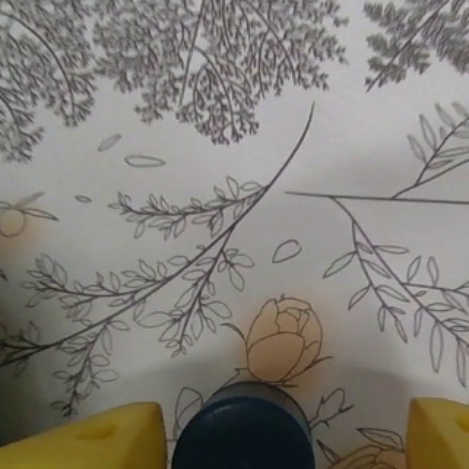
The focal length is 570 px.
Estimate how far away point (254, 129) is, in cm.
13.4
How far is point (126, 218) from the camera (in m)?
0.13
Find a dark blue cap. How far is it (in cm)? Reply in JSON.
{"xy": [243, 466], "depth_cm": 9.6}
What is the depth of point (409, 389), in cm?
12.2
